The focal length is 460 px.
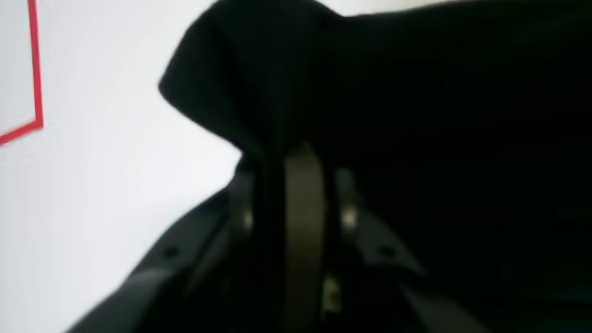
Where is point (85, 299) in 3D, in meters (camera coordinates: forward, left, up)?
(0.318, 0.150, -0.095)

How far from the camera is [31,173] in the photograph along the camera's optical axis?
36.7 cm

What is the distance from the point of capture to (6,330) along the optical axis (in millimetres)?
366

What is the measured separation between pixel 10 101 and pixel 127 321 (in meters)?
0.395

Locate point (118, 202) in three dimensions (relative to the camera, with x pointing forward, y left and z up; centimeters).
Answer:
(31.7, 12.3, -2.5)

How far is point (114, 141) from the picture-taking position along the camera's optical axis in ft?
1.066

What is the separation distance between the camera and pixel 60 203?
346 mm

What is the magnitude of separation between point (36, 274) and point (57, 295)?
3.1cm

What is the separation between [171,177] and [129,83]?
3.13 inches

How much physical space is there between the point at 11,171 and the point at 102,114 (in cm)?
11.6

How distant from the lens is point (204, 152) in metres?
0.284

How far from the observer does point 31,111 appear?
0.374 meters

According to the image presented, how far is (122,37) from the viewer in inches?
13.14

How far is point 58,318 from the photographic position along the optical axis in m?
0.331

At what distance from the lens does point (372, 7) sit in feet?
0.784

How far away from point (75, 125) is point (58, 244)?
0.091 meters

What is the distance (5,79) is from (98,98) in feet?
0.401

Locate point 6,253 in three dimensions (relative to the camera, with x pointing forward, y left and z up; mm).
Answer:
(375, 242, -73)
